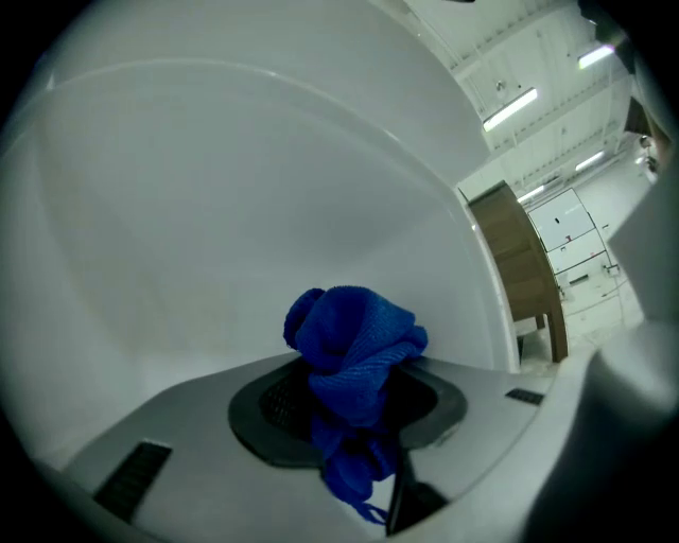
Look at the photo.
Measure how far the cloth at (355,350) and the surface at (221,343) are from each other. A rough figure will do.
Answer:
around 14 centimeters
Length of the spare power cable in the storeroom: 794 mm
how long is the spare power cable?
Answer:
794 mm
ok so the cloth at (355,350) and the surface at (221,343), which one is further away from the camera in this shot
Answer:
the surface at (221,343)
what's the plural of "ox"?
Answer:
oxen
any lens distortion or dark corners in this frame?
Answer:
Yes, fisheye distortion and dark corners
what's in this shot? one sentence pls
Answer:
A wide-angle gripper camera view of a bunched-up blue cloth at the gripper's dark tips, in front of a smooth curved white surface, with a bright room off to the right.
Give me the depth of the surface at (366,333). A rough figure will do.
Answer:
around 7 centimeters
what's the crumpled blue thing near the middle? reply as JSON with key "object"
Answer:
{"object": "cloth"}
